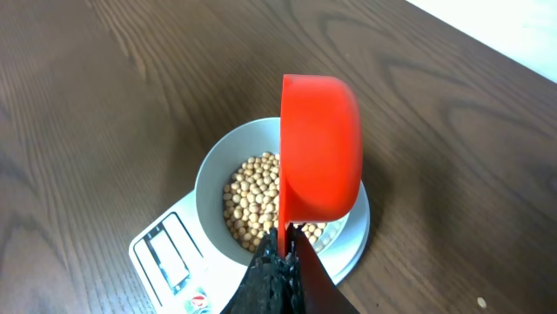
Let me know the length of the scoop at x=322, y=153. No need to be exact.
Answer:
2 inches.
